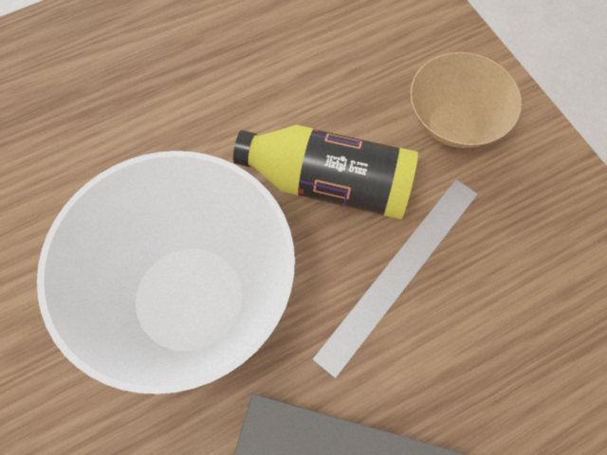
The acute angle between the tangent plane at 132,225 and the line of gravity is 24°.
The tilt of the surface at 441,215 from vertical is 90°.
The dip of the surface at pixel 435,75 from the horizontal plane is 62°.
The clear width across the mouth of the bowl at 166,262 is 16.5 cm.
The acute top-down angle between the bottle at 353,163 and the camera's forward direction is 77°.
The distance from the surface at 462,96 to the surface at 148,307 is 33.9 cm.
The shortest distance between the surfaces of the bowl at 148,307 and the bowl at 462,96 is 15.7 cm.
